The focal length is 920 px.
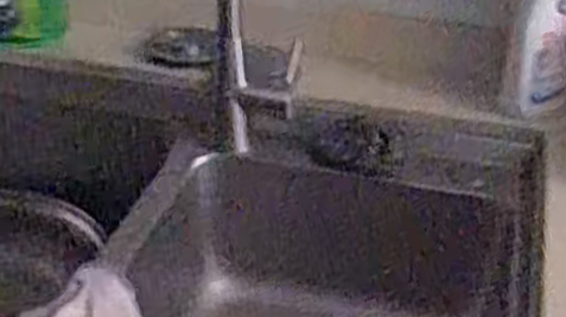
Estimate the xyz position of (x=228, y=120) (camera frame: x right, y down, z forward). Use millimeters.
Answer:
(-51, -36, 880)

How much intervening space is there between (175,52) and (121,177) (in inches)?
6.69

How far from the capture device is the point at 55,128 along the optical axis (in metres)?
1.035

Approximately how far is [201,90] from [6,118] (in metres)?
0.234

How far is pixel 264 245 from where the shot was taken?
91.2 centimetres

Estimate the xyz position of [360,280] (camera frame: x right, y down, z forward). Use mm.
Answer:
(76, 121, 905)

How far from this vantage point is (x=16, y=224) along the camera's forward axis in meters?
0.997

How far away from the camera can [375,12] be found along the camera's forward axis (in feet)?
3.203

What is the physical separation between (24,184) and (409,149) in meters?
0.440

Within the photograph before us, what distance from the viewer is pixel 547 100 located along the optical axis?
86.8 cm

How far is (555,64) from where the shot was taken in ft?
2.793

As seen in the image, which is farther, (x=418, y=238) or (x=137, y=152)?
(x=137, y=152)

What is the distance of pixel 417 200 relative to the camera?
0.880 metres

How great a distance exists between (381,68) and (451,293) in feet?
0.817

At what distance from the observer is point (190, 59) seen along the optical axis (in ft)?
3.125

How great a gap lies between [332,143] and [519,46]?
0.195 meters

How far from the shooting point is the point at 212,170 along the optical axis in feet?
2.927

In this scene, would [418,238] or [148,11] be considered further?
[148,11]

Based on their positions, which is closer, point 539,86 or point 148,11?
point 539,86

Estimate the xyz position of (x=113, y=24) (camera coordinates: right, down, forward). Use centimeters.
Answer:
(-19.1, -15.1, 106.2)
